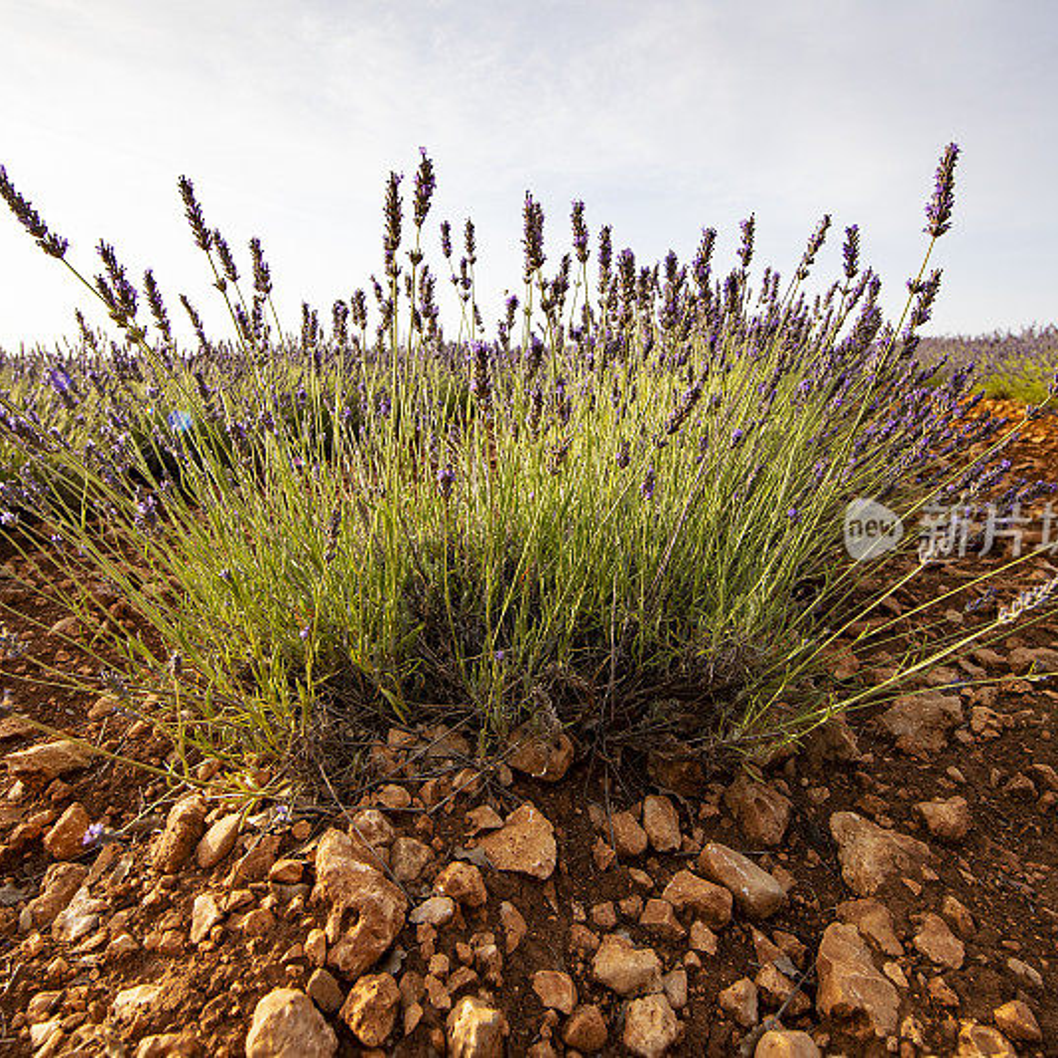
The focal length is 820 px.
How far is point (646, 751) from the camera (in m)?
0.606
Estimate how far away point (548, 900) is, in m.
0.499
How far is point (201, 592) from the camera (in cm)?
64.4
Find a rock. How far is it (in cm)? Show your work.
Location: (356, 904)
Edges: (338, 830), (370, 965)
Size in pixels = √((370 − 338)² + (965 − 830)²) = 139 px
Physical size ≈ 7.8 cm
Distance from the camera = focal length × physical size ÷ size in pixels = 820 × 7.8 ÷ 139 = 46.0 cm
